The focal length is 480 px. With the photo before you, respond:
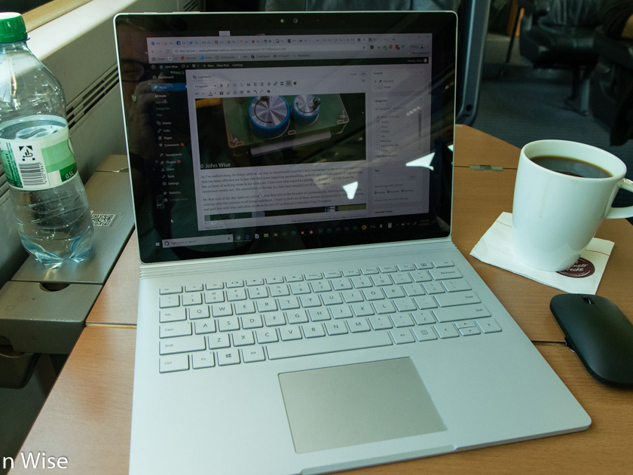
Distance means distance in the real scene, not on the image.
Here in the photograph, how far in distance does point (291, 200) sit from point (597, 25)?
3.19 metres

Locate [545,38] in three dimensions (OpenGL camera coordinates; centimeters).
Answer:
(134, 117, -284)

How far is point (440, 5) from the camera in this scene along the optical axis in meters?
1.10

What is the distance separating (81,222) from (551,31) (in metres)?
3.07

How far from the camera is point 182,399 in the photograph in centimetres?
43

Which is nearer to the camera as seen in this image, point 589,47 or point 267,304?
point 267,304

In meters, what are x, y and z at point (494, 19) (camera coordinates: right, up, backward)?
(1.29, 1.58, -3.50)

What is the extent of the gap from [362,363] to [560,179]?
31cm

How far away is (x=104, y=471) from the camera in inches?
15.0

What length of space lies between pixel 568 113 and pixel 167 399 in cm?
323

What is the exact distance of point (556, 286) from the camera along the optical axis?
1.99 feet

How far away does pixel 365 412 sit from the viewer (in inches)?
16.8

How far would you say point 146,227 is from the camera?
0.56 metres

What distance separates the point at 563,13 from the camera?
2968mm

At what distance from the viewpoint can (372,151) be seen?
60 centimetres

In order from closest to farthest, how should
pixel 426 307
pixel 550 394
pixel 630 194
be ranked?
pixel 550 394
pixel 426 307
pixel 630 194

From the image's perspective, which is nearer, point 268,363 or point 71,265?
point 268,363

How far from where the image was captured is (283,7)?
4.05ft

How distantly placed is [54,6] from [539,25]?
287 centimetres

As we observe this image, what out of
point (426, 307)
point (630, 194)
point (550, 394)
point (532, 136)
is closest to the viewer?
point (550, 394)

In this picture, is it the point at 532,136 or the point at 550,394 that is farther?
the point at 532,136

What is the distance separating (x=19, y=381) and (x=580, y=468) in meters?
0.64

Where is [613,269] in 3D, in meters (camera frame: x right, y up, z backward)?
(0.39, -0.04, -0.64)
